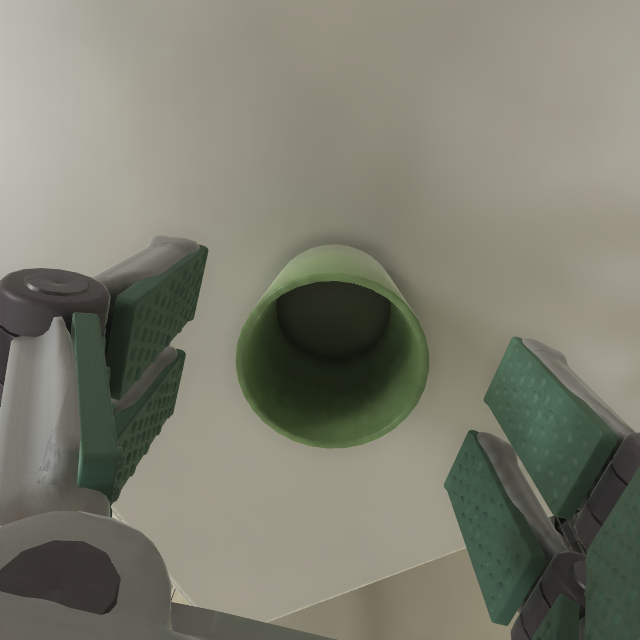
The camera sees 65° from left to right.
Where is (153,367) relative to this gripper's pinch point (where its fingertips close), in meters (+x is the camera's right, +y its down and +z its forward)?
(-0.045, -0.008, -0.005)

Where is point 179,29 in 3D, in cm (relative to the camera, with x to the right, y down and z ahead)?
(-4.9, -10.2, 17.7)

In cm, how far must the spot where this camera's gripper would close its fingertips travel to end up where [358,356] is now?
8.4

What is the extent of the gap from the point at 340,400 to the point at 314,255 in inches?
2.13

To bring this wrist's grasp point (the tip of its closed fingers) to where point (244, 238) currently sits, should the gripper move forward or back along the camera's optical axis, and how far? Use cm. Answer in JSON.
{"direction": "forward", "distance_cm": 7.4}

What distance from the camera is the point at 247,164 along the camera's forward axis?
192mm

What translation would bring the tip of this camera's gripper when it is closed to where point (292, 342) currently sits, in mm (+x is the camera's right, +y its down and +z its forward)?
(-16, -10, 83)

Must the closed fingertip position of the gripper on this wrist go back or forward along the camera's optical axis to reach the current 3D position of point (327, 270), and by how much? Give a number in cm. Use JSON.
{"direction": "forward", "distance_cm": 2.0}

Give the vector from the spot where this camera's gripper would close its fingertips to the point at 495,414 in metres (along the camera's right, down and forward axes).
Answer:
(0.042, 0.005, 0.003)

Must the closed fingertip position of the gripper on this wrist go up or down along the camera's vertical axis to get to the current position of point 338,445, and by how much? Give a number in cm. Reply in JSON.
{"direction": "down", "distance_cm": 2.2}

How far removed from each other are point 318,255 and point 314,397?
0.172 ft

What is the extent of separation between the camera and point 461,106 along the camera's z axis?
182mm

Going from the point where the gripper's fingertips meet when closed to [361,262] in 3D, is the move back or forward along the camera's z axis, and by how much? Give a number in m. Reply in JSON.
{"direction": "forward", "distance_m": 0.043}

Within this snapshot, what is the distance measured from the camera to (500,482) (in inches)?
4.80

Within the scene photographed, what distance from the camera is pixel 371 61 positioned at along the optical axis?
0.584 feet

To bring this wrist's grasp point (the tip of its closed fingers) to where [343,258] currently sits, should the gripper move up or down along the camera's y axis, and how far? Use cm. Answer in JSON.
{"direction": "up", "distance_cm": 4.0}

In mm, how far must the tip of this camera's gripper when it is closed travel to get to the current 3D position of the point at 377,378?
63

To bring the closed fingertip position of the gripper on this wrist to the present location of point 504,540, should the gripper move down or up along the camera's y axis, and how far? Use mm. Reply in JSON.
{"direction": "down", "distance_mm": 30}

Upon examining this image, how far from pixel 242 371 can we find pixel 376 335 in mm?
72

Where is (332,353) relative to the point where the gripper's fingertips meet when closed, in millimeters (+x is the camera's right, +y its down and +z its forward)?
(1, -5, 85)
